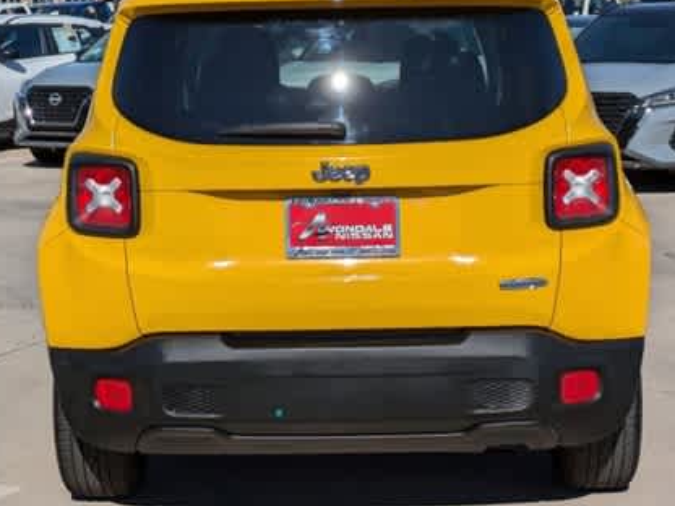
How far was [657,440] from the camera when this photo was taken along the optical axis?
573 centimetres

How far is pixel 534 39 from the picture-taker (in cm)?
443

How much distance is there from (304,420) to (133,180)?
839 millimetres

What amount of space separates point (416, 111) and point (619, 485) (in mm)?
1580

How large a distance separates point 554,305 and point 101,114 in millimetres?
1433

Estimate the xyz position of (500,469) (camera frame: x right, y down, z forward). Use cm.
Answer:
(58, 78, 542)

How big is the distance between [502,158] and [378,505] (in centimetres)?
141

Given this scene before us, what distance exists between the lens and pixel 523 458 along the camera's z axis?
5534 mm

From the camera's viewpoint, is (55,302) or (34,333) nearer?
(55,302)

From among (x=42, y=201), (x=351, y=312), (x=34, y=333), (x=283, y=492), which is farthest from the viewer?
(x=42, y=201)

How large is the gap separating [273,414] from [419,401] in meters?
0.41

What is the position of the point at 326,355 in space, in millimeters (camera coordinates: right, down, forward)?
(-30, 290, 4249)

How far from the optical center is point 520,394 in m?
4.32

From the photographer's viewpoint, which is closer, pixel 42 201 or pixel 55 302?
pixel 55 302

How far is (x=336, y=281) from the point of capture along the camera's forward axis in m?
4.23

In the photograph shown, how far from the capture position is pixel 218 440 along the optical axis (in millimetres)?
4395

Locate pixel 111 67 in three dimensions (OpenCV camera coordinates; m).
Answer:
(-0.68, -0.55, 4.48)

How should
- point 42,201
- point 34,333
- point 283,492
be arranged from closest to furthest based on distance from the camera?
1. point 283,492
2. point 34,333
3. point 42,201

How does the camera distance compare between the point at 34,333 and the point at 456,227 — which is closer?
the point at 456,227

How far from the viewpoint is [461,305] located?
4.24 meters

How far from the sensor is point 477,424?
14.2ft

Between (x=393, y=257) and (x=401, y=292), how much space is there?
11 cm

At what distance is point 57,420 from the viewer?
193 inches
